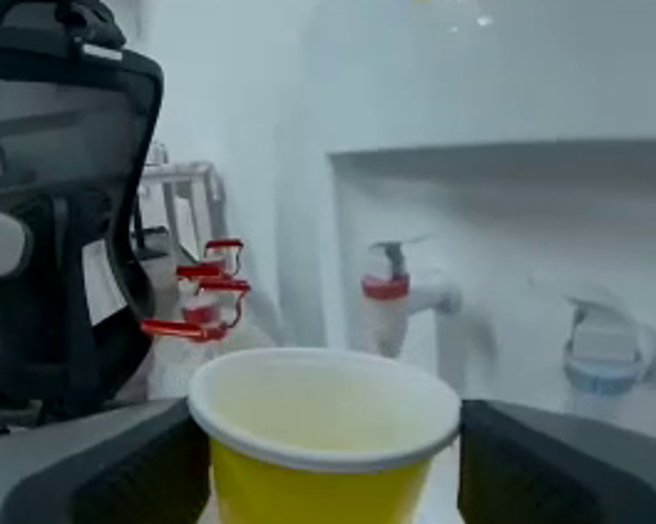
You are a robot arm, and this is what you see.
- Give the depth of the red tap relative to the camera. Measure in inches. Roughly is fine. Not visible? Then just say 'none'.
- 7 inches
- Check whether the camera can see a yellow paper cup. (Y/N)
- Y
